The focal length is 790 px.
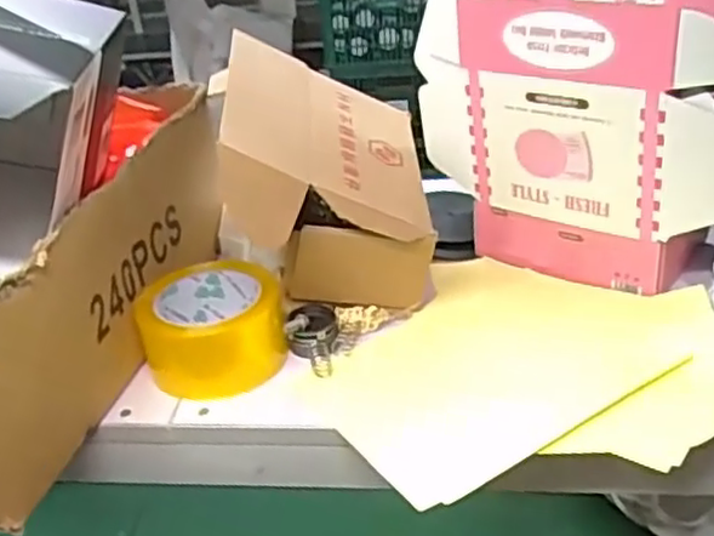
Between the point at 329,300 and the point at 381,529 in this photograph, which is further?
the point at 381,529

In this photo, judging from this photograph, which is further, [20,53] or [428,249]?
[428,249]

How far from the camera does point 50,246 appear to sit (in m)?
0.474

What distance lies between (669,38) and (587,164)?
0.355 feet

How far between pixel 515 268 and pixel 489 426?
21.3cm

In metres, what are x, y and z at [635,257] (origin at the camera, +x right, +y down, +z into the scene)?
(0.211, -0.008, 0.606)

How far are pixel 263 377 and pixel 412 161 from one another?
22.2 centimetres

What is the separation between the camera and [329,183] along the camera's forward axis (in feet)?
1.836

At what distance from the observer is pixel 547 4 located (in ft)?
1.774

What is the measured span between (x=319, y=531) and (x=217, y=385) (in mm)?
441

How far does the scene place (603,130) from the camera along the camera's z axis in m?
0.561

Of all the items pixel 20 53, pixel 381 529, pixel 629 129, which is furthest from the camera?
pixel 381 529

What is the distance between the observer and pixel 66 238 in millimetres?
490

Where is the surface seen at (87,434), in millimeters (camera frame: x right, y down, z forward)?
(-188, 117, 547)

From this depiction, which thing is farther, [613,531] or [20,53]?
[613,531]

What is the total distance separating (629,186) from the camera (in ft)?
1.880

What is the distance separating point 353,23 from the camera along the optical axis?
2.498 meters

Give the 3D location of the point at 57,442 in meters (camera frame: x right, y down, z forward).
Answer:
(-0.188, 0.109, 0.491)

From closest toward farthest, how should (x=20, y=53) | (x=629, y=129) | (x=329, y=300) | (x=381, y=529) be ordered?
(x=20, y=53) < (x=629, y=129) < (x=329, y=300) < (x=381, y=529)

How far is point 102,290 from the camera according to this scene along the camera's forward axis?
0.540 metres

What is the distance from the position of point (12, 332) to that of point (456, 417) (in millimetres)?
282

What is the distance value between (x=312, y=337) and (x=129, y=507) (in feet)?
1.946

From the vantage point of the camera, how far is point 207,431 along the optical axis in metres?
0.545
